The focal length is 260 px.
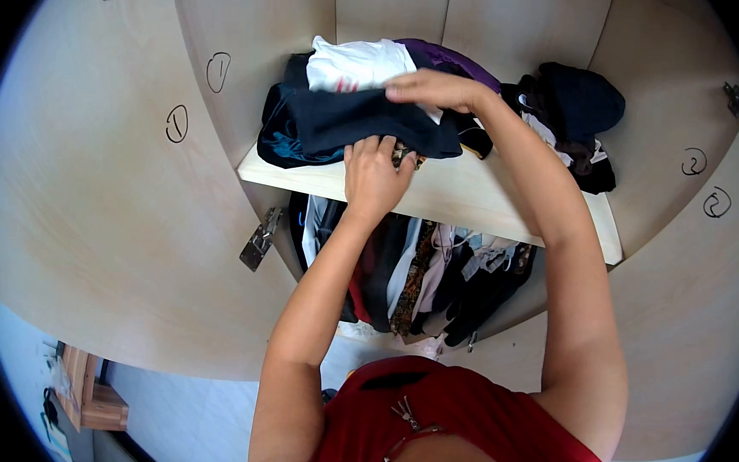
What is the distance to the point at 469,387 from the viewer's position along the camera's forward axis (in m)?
0.276

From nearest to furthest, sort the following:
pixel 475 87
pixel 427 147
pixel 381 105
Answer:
pixel 475 87 < pixel 381 105 < pixel 427 147

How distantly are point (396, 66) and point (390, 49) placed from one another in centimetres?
7.1

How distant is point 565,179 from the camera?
24.3cm

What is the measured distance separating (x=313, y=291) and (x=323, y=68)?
0.402 m

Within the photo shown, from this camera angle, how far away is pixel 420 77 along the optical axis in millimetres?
319

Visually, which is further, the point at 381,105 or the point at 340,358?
the point at 340,358

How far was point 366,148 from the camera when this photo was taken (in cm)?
36.2

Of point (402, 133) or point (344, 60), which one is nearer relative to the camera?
point (402, 133)

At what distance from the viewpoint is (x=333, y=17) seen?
0.552 meters

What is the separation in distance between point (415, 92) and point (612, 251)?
469 millimetres

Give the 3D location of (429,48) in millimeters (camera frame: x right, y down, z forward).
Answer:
(160, -490, 565)

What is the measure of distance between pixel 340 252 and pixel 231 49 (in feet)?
1.168

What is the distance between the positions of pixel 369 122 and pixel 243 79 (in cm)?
23.2

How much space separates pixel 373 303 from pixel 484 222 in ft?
2.223

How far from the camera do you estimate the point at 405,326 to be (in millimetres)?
1006

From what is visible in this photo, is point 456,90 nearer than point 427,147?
Yes

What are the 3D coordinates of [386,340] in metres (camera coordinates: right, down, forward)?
(0.108, 0.743, 1.660)

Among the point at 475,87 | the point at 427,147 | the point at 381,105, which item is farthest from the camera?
the point at 427,147

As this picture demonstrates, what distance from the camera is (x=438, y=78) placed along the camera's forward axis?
0.992ft

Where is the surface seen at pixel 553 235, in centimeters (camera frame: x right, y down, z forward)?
(22.8, 0.7, 26.6)

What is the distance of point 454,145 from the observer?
41.7cm

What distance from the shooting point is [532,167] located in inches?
10.49
